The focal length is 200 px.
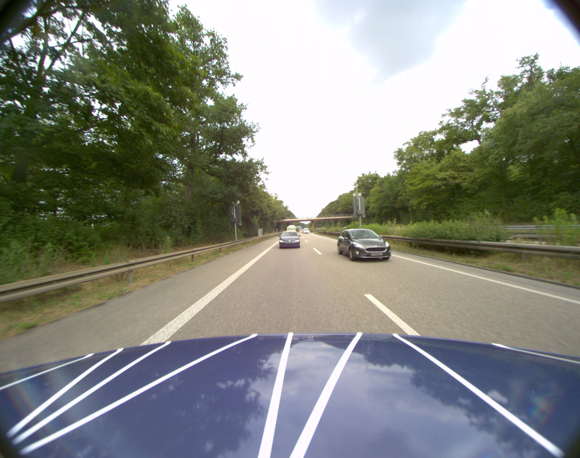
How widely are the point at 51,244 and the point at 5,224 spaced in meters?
1.33

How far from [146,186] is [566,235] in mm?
16011

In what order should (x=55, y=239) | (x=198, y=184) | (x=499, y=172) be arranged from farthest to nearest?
(x=499, y=172) → (x=198, y=184) → (x=55, y=239)

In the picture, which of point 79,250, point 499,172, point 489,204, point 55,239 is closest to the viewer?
point 55,239

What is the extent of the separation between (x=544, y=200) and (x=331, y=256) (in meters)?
26.9

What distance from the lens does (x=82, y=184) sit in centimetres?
883

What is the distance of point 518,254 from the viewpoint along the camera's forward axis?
241 inches

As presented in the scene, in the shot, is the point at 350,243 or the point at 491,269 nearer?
the point at 491,269

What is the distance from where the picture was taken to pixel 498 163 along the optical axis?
23358 mm

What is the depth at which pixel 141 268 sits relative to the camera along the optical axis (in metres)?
6.77

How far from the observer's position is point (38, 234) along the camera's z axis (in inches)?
284

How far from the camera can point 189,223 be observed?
1674 cm

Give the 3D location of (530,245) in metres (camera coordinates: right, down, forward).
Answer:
(7.49, 0.45, 6.38)

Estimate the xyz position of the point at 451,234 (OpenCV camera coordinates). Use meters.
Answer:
(6.92, 0.13, 8.80)

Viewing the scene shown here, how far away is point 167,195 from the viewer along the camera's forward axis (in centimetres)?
1769

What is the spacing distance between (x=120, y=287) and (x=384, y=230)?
1637 centimetres

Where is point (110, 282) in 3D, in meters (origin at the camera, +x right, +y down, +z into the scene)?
(-5.74, 1.62, 6.49)

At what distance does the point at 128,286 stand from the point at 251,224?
33114 millimetres

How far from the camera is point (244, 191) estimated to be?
87.5 ft

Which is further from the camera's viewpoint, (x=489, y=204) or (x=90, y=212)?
(x=489, y=204)

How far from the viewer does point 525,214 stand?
21.5 meters

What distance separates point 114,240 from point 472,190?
133 feet

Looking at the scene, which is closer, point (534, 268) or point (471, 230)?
point (534, 268)
